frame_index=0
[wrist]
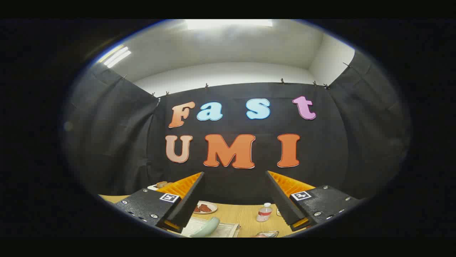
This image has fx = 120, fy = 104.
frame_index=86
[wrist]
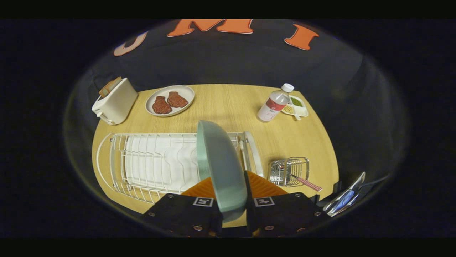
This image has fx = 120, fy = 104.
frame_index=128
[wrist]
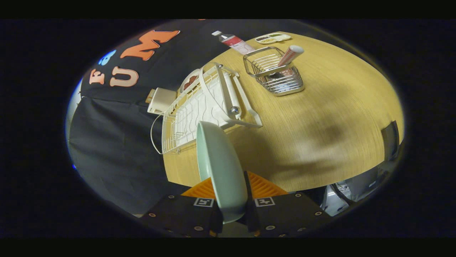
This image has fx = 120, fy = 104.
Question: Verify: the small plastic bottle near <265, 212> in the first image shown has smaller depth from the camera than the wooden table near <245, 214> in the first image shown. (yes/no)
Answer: yes

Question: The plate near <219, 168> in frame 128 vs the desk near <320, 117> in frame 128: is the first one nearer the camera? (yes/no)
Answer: yes

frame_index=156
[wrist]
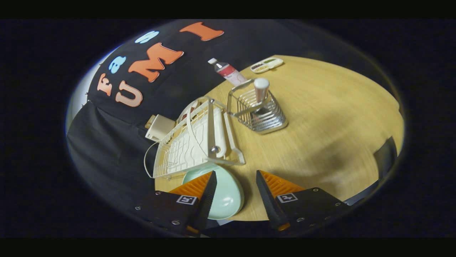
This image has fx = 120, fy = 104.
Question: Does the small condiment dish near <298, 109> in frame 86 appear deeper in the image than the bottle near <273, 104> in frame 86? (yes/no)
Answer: yes

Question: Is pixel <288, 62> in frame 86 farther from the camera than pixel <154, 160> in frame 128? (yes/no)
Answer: no

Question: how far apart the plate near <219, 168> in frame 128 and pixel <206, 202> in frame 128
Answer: 0.034 m

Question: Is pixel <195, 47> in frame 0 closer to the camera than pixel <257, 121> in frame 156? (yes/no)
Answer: no

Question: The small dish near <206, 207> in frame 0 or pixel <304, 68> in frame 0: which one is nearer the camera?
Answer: the small dish near <206, 207> in frame 0

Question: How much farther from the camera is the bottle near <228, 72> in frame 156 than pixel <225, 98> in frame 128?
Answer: 0.145 m

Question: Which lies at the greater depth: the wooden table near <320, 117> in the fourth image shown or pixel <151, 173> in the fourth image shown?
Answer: pixel <151, 173> in the fourth image shown

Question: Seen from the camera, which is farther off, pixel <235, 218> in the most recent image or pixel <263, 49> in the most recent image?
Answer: pixel <263, 49> in the most recent image

